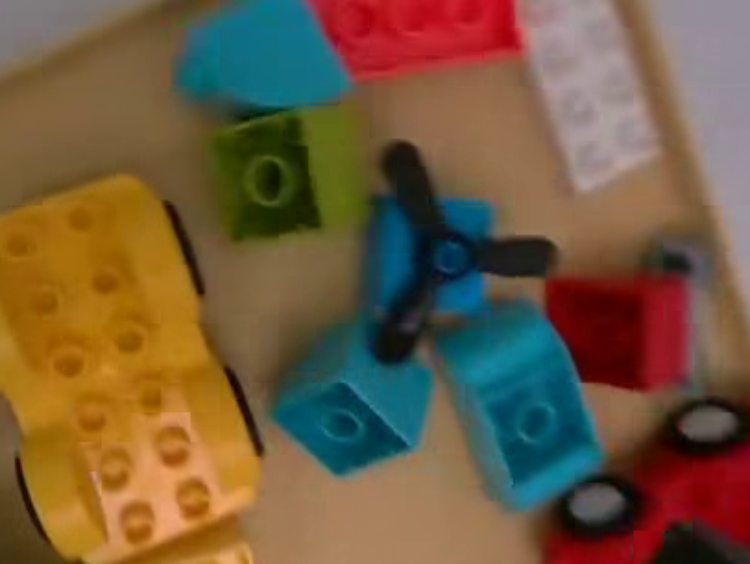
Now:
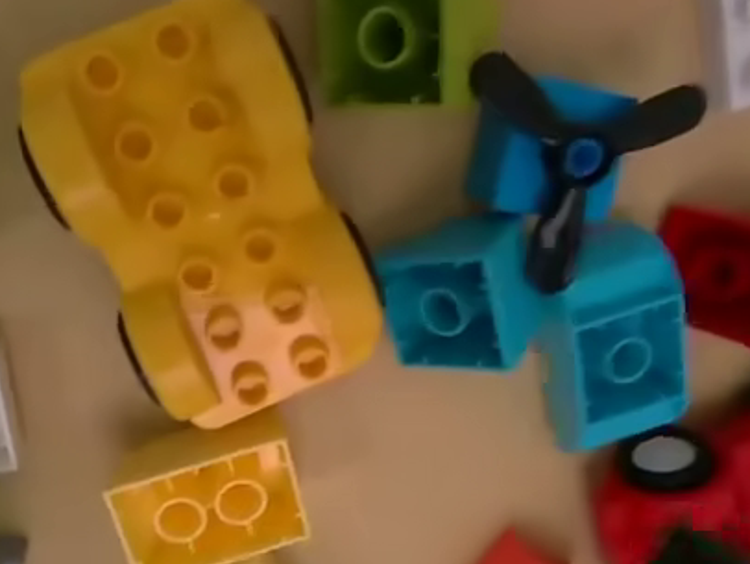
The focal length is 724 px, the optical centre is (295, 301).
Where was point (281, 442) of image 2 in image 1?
[243, 545]
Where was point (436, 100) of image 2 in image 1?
[318, 226]
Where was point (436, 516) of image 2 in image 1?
out of view
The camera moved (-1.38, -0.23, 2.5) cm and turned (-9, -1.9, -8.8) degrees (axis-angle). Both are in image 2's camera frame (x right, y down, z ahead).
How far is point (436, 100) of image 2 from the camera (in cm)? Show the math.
Same point in image 1: (318, 226)
Lens distortion: small
Without the rotation = (318, 226) rotated by (9, 1.9, 8.8) degrees = (364, 115)
Shift in x = 364 − 436 = -72 px
Pixels from centre = 364 − 295 = 69 px
Depth = (focal length × move right − pixels from centre × move ahead) / shift = (724 × (-1.38) − 69 × 2.5) / (-72) = (-999.12 − 172.5) / (-72) = -1171.62 / (-72) = 16.3 cm
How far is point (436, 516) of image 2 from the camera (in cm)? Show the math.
Same point in image 1: out of view, so can't triangulate
Estimated depth ≈ 22.9 cm
